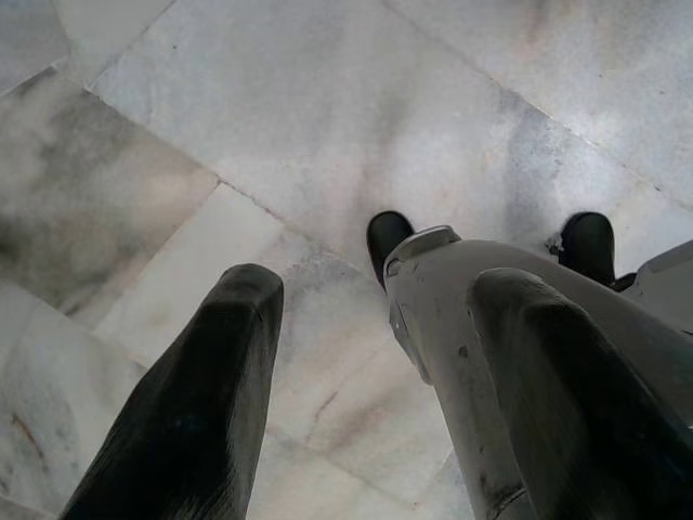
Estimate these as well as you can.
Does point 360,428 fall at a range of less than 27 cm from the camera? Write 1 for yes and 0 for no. 0
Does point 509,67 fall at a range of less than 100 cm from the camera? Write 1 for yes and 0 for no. 1
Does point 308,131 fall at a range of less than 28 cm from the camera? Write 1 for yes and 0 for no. 0
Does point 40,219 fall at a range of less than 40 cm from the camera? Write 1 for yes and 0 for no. 0
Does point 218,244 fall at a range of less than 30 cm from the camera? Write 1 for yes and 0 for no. 0
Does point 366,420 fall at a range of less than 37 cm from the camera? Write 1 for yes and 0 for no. 0
